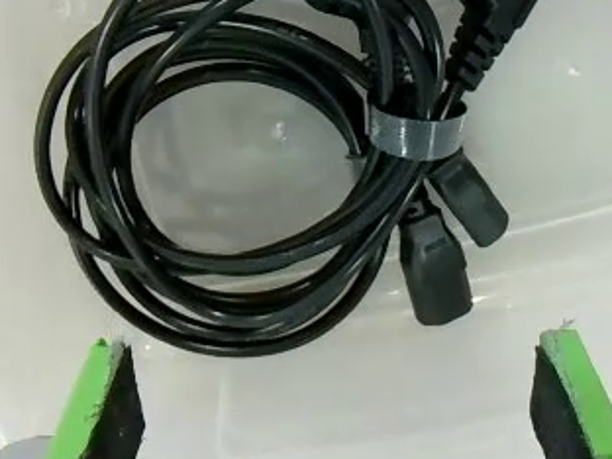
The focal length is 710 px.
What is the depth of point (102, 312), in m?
0.282
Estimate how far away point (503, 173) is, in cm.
27.1
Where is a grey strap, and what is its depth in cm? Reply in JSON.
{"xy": [403, 132], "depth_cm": 20.7}
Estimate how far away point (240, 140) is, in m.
0.265
